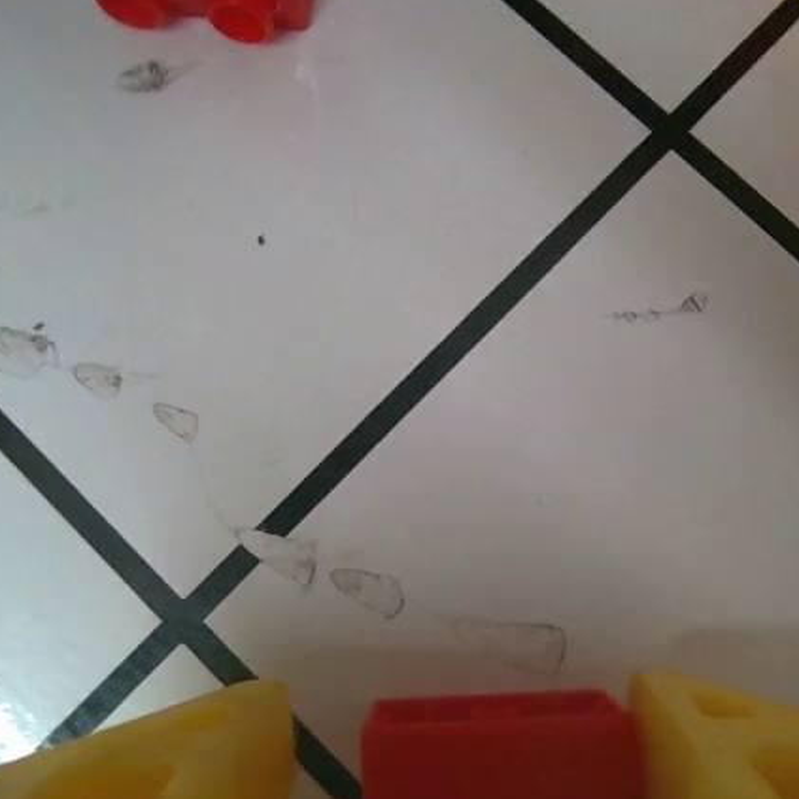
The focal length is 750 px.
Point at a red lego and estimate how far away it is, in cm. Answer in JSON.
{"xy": [244, 8], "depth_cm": 10.6}
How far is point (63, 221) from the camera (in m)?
0.109
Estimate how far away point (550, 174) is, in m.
0.110
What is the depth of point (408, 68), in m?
0.112
